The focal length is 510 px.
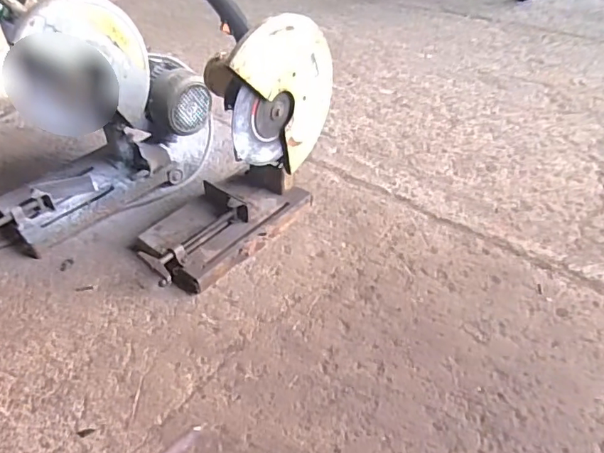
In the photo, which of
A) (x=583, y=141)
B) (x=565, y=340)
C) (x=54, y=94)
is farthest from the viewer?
(x=583, y=141)

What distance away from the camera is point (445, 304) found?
1214 mm

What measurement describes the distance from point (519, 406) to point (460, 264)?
0.368m

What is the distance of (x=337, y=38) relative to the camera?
260.4 centimetres

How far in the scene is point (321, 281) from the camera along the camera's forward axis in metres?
1.274

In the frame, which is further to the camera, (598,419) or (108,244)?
(108,244)

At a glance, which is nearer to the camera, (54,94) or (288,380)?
(288,380)

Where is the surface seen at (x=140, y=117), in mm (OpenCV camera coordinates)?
(-463, -310, 1399)

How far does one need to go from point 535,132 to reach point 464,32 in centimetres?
103.7

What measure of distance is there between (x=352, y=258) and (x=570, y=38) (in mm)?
1854

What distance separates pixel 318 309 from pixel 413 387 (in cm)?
26.8

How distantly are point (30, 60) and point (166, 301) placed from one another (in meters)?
0.690

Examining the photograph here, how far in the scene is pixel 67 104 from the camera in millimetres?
1296

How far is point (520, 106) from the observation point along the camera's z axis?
6.466 ft

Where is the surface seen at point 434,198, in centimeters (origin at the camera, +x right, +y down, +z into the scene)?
(36.7, -7.9, 150.3)

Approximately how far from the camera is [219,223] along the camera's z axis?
1.342 metres

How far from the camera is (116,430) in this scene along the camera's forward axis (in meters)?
0.974

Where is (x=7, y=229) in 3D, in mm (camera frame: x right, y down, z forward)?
(-860, 9, 1387)

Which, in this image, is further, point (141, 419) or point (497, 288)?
point (497, 288)

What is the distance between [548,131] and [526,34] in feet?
3.252

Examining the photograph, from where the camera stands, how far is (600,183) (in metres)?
1.580

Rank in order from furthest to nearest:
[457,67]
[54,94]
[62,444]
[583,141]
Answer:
[457,67]
[583,141]
[54,94]
[62,444]

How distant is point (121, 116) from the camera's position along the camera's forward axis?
4.458ft
